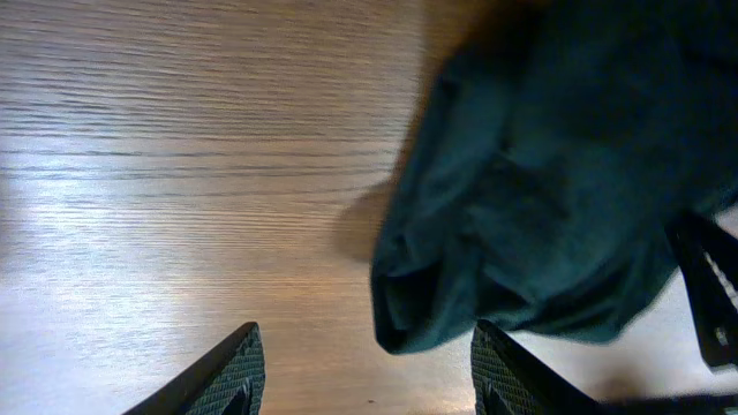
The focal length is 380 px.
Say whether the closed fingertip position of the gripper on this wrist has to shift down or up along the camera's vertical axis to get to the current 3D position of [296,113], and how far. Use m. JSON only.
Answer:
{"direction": "up", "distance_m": 0.070}

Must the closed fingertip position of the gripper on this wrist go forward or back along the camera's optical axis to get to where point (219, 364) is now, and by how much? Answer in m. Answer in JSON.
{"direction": "back", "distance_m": 0.025}

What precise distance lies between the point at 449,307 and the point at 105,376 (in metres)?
0.23

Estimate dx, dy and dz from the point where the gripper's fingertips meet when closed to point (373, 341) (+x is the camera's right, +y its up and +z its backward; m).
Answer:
(0.003, -0.061, -0.172)

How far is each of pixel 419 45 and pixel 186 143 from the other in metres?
0.10

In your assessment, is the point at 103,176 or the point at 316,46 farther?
the point at 103,176

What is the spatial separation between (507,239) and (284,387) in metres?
0.22

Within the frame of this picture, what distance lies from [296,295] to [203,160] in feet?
0.33

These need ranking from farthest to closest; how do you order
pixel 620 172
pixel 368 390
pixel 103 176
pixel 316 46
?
pixel 368 390, pixel 620 172, pixel 103 176, pixel 316 46

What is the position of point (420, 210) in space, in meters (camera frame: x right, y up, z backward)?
(0.024, -0.001, -0.178)

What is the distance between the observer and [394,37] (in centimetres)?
12.9

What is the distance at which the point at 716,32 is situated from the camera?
0.14 meters

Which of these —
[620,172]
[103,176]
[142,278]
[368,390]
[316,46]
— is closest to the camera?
[316,46]

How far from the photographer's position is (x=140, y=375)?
0.841 feet

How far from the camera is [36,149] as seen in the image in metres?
0.14

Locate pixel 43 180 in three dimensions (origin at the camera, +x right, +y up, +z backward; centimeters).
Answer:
(-12.9, 1.1, -14.6)

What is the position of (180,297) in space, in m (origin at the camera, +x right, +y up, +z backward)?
(-0.105, -0.049, -0.206)

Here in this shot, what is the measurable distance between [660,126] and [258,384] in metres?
0.18

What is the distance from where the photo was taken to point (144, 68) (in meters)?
0.12

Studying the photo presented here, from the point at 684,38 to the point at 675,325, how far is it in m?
0.28

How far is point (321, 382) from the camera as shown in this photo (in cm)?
30.0

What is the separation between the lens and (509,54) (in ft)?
0.45

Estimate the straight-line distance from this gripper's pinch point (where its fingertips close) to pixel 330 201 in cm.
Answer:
8.9

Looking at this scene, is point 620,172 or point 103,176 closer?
point 103,176

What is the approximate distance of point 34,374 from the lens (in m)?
0.24

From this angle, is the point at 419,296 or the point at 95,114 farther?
the point at 419,296

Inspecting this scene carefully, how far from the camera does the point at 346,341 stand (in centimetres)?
26.2
